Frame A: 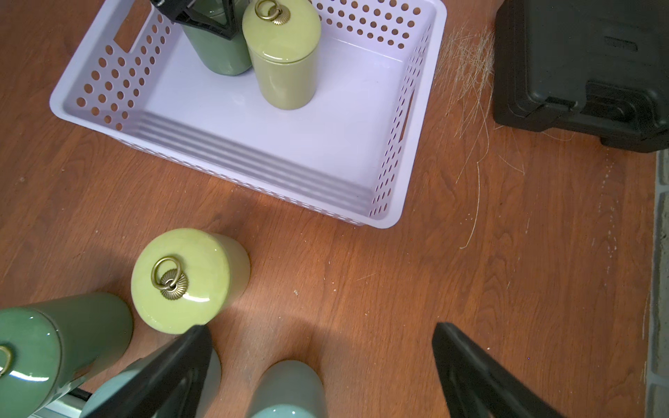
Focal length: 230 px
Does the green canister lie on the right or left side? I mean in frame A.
left
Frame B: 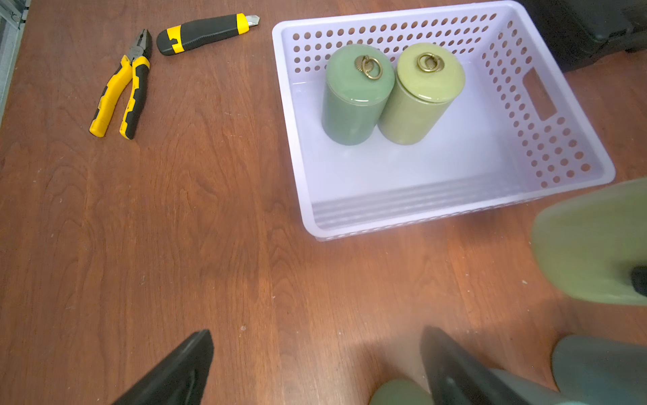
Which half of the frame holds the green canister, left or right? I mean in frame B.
right
